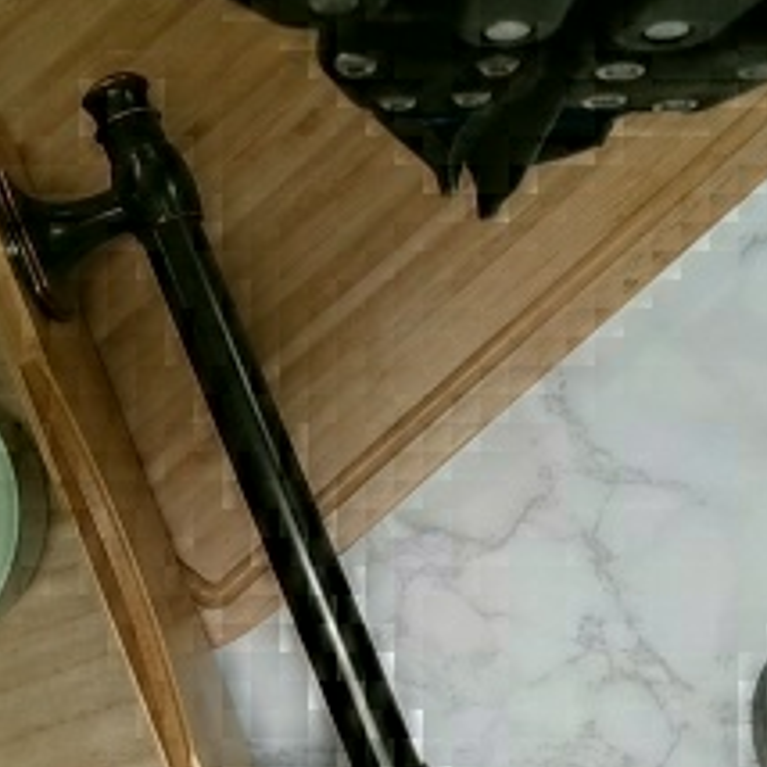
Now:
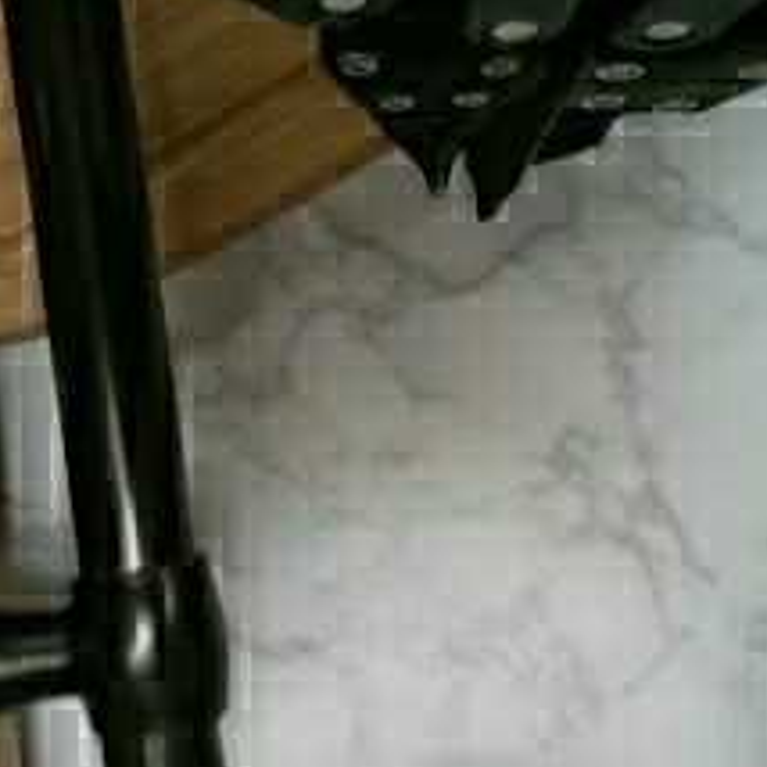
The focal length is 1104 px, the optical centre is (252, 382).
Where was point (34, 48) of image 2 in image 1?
[268, 512]
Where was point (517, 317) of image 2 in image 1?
[535, 555]
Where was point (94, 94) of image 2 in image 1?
[305, 528]
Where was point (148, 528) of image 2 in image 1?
[396, 759]
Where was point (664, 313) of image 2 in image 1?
[620, 535]
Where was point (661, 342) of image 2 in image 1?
[623, 552]
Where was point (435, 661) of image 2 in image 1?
out of view
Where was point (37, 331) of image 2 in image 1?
[245, 632]
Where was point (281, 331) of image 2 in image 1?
[393, 595]
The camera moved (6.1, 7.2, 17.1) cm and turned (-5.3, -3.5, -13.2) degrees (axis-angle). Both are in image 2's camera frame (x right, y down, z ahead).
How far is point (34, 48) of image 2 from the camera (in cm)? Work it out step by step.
In image 1: (268, 512)
Lens distortion: small
Without the rotation = (268, 512) rotated by (5.3, 3.5, 13.2) degrees = (316, 418)
Shift in y = 418 − 48 = 370 px
Pixels from centre = 418 − 382 = 36 px
Depth = (focal length × move down − pixels from centre × move ahead) / shift = (1104 × 7.2 − 36 × 17.1) / 370 = (7948.8 − 615.6) / 370 = 7333.2 / 370 = 19.8 cm
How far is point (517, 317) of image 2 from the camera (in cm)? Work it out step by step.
In image 1: (535, 555)
Lens distortion: small
Without the rotation = (535, 555) rotated by (5.3, 3.5, 13.2) degrees = (568, 522)
Shift in y = 522 − 317 = 205 px
Pixels from centre = 522 − 382 = 140 px
Depth = (focal length × move down − pixels from centre × move ahead) / shift = (1104 × 7.2 − 140 × 17.1) / 205 = (7948.8 − 2394) / 205 = 5554.8 / 205 = 27.1 cm
